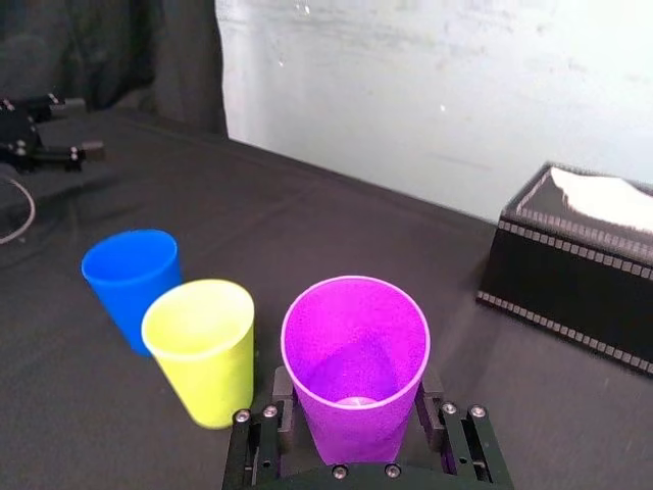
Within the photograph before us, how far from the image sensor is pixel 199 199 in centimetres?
52.4

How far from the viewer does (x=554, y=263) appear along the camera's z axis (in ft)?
0.990

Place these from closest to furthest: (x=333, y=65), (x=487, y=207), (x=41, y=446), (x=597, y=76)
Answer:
(x=41, y=446) < (x=597, y=76) < (x=487, y=207) < (x=333, y=65)

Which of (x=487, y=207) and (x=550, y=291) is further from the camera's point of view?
(x=487, y=207)

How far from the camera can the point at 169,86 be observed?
0.920 metres

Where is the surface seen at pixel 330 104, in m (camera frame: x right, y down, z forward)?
(-0.001, -0.321, 0.878)

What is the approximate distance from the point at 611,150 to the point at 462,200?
255 millimetres

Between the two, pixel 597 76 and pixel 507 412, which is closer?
pixel 507 412

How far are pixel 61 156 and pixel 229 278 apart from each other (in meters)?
0.198

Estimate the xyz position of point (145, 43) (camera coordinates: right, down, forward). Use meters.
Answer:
(-0.396, -0.446, 0.853)

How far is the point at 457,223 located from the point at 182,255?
0.315 m

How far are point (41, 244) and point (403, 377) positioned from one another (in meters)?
0.438

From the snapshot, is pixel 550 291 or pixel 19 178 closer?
pixel 550 291

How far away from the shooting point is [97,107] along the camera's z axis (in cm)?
84.8

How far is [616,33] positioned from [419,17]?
11.46 inches

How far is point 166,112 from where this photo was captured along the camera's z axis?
0.943m

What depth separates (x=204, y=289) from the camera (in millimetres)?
258

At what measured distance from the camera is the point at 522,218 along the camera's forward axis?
0.994 ft

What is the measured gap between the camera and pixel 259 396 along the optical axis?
0.286 meters

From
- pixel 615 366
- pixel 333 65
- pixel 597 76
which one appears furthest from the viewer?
pixel 333 65

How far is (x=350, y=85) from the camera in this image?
0.822 meters

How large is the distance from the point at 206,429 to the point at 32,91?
796 millimetres

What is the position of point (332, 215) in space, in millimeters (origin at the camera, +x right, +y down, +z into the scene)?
(2, -43, 491)
